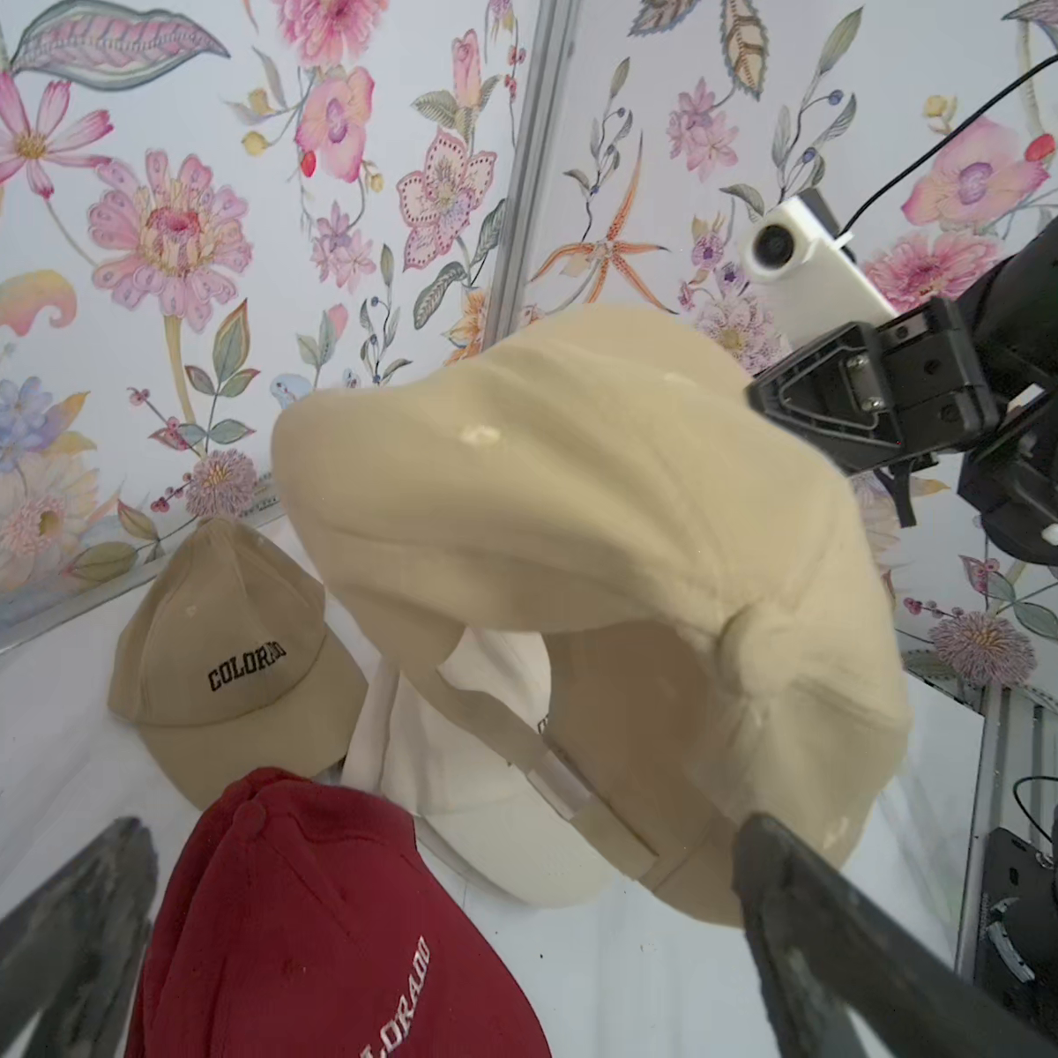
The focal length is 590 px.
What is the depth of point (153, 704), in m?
0.468
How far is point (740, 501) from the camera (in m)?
0.123
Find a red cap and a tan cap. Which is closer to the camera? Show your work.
Red cap: at (318, 949), depth ≈ 28.0 cm
Tan cap: at (236, 681), depth ≈ 47.5 cm
Comparison: 28.0 < 47.5
Closer: red cap
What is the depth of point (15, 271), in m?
0.451
